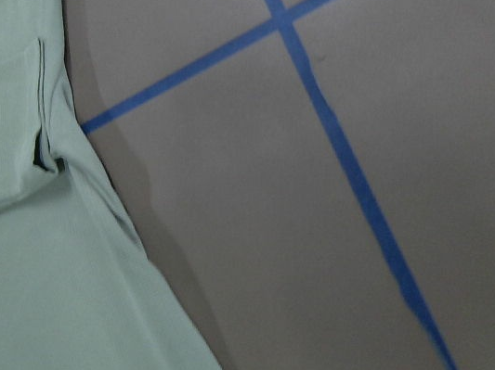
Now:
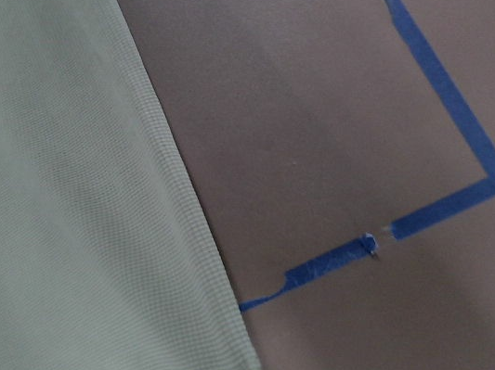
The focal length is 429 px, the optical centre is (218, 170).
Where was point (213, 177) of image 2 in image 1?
out of view
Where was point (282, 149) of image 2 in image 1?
out of view
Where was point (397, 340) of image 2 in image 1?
out of view
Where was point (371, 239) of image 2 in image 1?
out of view
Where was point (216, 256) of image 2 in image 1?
out of view
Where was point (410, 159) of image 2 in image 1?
out of view
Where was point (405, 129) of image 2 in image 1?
out of view
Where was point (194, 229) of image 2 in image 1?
out of view
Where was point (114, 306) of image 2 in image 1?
out of view
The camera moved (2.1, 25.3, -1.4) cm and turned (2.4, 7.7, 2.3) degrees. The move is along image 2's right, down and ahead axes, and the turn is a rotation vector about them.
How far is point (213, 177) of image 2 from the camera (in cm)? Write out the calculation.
Same point in image 1: out of view, so can't triangulate
Depth ≈ 24.6 cm
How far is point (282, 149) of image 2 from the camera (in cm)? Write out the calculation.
Same point in image 1: out of view, so can't triangulate
Depth ≈ 24.0 cm
